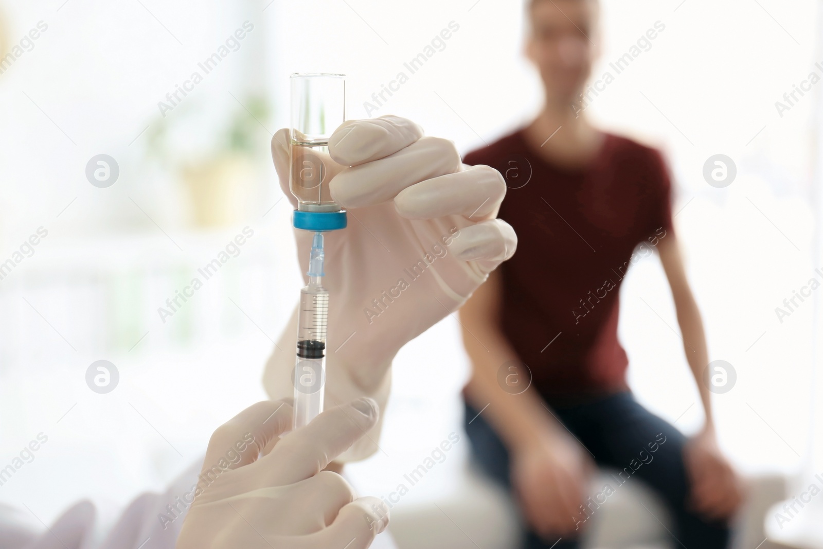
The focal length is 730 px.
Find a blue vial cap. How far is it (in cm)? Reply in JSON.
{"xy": [319, 220], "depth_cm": 35.6}
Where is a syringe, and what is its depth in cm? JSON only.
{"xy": [312, 341], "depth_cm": 38.0}
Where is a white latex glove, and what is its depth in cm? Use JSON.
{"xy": [392, 252], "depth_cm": 44.0}
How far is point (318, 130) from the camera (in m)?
0.369
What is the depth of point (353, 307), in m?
0.457
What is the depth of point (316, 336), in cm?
38.1
